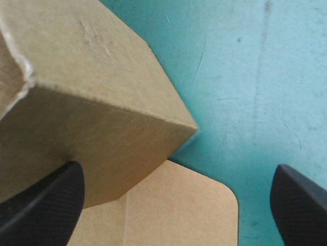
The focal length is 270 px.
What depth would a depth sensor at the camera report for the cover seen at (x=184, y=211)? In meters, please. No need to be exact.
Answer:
~0.24 m
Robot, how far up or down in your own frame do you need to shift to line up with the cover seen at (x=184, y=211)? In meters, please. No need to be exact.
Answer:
down: 0.09 m
